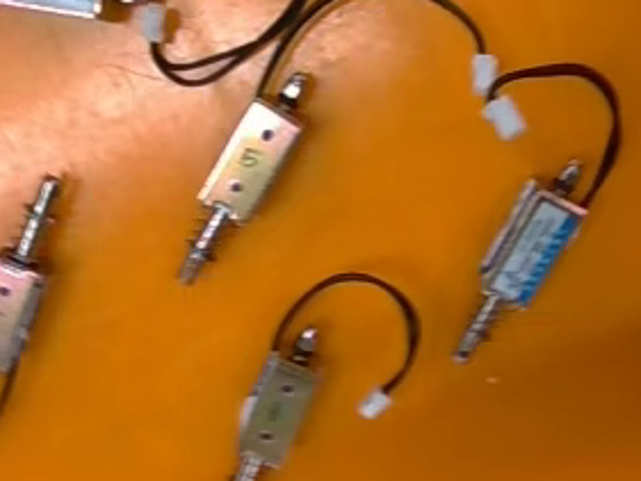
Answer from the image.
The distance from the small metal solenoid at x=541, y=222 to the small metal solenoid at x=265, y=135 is 7.1 centimetres.
